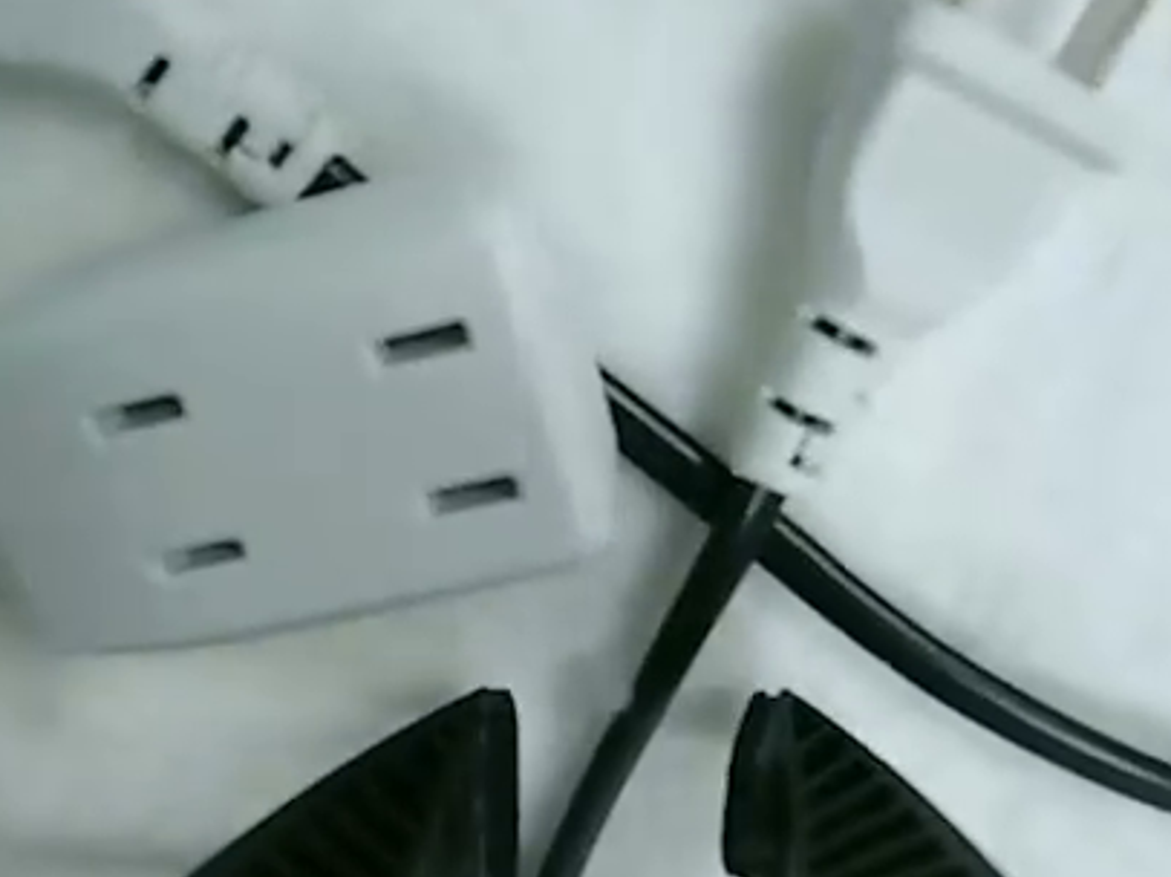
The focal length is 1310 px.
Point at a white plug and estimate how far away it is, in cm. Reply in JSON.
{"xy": [961, 142], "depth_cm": 10.5}
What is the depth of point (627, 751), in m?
0.13
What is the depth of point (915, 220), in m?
0.11
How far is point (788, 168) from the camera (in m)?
0.12
